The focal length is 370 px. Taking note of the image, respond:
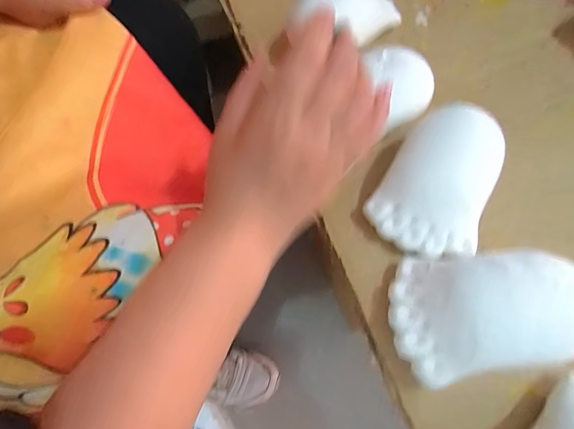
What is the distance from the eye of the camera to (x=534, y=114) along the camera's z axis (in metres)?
0.343

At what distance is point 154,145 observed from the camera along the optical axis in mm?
353

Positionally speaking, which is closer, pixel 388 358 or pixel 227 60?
pixel 388 358

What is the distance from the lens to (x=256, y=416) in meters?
0.597

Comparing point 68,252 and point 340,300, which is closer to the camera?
point 68,252

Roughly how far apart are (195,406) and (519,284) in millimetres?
200

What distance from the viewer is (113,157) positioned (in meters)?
0.334

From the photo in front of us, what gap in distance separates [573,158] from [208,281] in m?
0.320

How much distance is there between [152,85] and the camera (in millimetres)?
361

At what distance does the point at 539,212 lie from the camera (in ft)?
0.993

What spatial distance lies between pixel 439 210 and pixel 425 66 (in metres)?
0.124

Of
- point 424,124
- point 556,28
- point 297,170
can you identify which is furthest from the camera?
point 556,28

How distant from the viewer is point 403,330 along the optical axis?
0.239 m

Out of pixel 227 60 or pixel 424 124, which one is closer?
pixel 424 124

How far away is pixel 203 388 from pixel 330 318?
48.4cm

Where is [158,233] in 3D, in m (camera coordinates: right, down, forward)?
(-0.093, 0.014, 0.264)

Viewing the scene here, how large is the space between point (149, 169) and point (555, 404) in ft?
1.147

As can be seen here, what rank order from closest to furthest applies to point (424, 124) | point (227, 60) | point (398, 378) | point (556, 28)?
point (398, 378), point (424, 124), point (556, 28), point (227, 60)

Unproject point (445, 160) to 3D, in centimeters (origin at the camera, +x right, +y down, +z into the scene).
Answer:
(11.6, -3.9, 26.8)

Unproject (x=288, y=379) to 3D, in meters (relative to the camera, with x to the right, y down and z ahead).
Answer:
(0.003, 0.286, 0.634)

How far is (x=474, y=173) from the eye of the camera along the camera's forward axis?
258 millimetres

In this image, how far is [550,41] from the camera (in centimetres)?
37.7

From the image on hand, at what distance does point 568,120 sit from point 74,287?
43.3cm
